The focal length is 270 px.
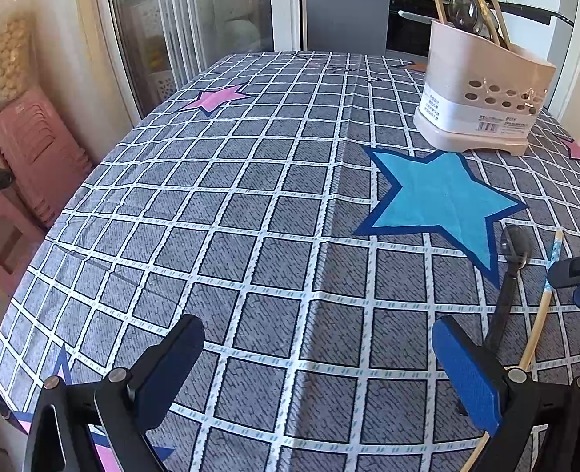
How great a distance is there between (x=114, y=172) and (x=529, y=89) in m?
0.478

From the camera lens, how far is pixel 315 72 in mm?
412

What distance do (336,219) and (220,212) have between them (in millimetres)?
91

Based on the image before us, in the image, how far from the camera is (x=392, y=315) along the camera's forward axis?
149mm

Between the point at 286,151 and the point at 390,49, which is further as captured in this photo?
the point at 390,49

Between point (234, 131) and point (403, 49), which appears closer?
point (234, 131)

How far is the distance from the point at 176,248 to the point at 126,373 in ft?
0.451

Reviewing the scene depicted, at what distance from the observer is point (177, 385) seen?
0.257ft

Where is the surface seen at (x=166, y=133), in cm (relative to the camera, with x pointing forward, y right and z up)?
(31.9, -16.5, 13.4)

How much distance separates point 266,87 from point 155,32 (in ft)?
2.079

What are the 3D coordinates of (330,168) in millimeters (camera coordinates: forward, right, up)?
(236, 35, 59)

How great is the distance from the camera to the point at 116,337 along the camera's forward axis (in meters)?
0.152

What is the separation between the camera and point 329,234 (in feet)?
0.622

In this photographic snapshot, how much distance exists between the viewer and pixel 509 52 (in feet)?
0.477

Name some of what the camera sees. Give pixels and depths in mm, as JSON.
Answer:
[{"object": "chopstick", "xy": [541, 311], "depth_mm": 125}, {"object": "holder", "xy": [483, 102], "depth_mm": 198}]

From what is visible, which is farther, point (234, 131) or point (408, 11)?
point (408, 11)

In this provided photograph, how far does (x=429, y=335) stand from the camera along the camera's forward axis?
5.41 inches

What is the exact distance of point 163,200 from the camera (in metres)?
0.232
